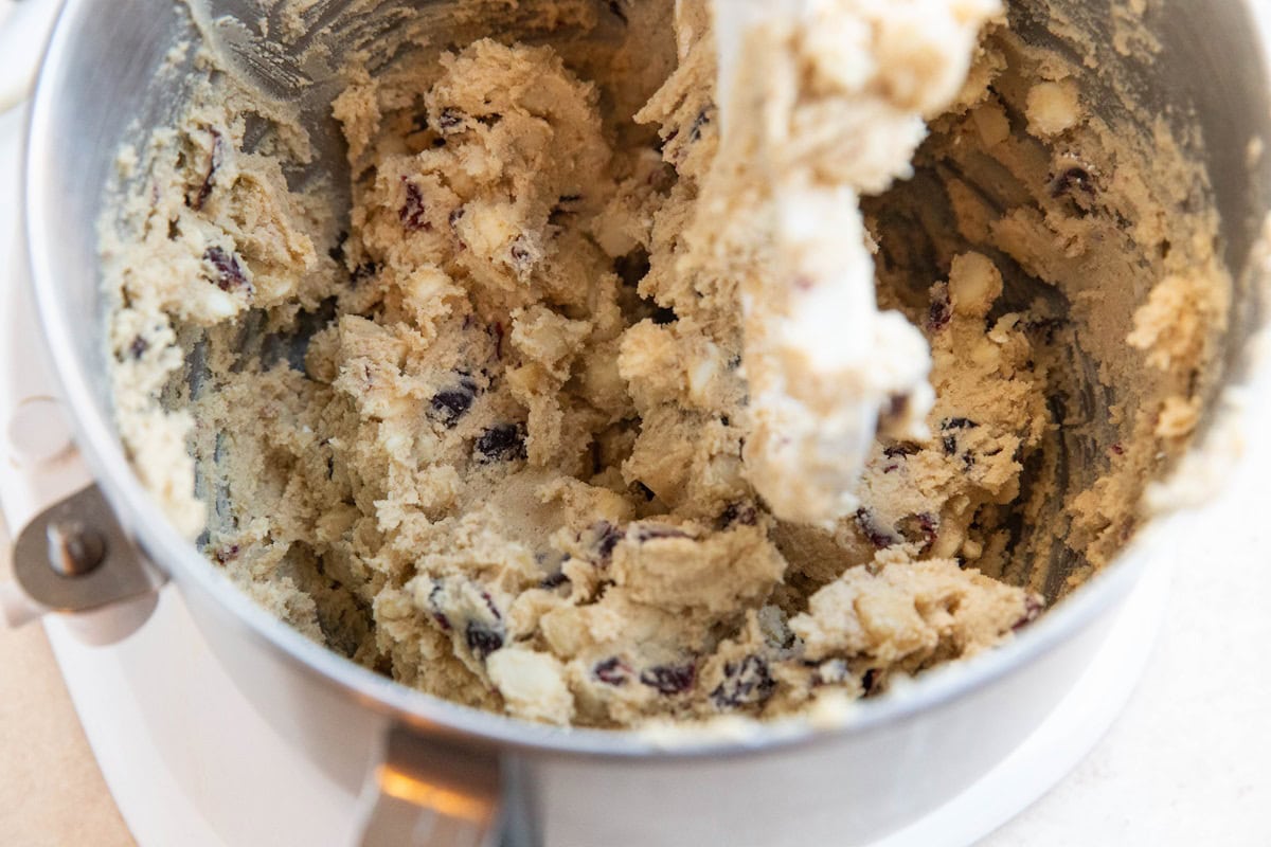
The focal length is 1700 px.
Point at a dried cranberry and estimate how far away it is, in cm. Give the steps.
Location: (209, 173)
Edges: (196, 211), (218, 132)
Apparent size = √((218 − 196)² + (211 − 132)²) = 82 px
Real size ≈ 1.4 cm
Depth = focal length × real size ÷ apparent size = 1700 × 1.4 ÷ 82 = 29.0 cm
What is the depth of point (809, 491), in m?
0.252
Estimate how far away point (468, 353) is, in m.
0.314
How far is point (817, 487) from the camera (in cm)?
25.2
